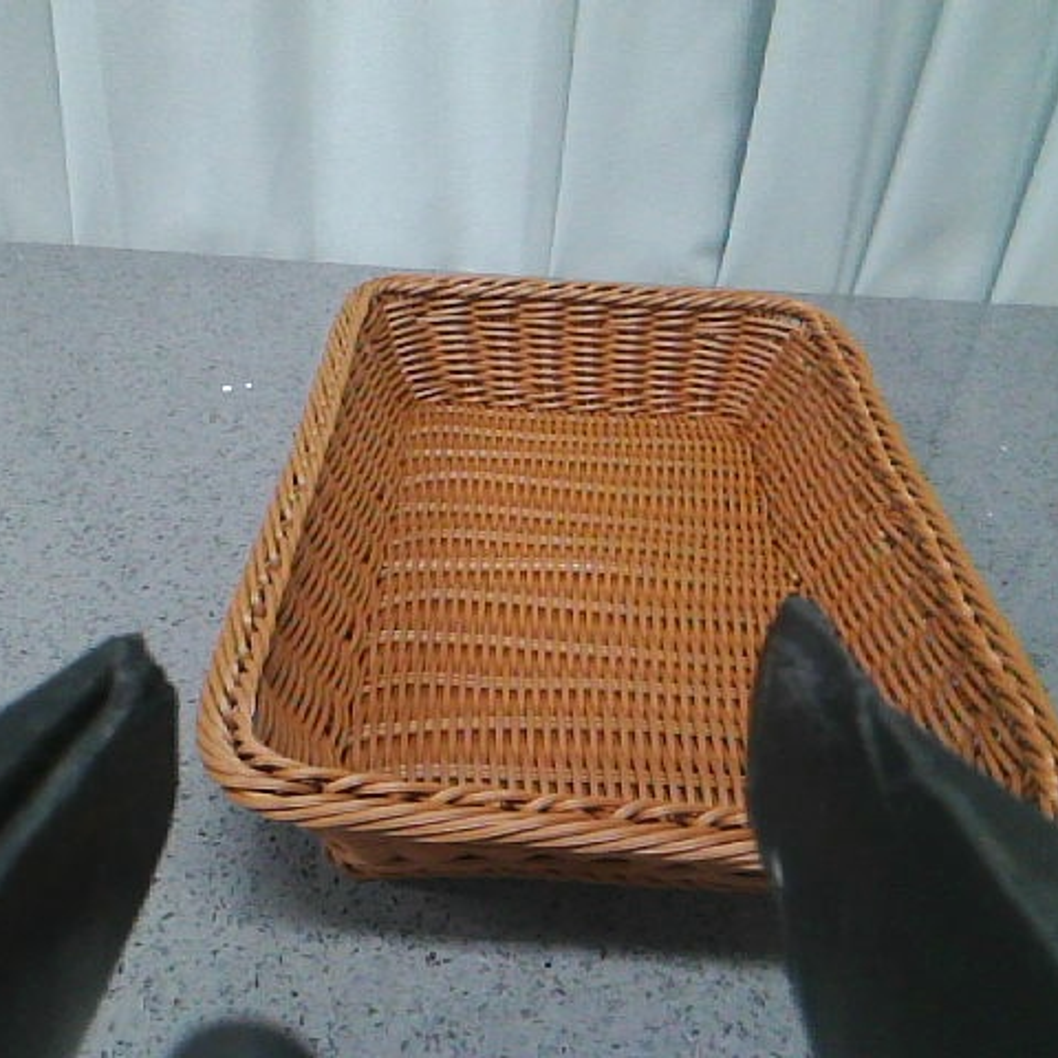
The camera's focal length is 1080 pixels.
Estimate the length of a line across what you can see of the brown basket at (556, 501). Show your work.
Physical span: about 24.3 cm
Edges: (246, 571), (988, 595)
Span in the image = sqrt((988 - 246)^2 + (595 - 571)^2) = 742 px
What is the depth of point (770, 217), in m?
0.703
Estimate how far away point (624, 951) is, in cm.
31.4
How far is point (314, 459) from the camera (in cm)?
40.1
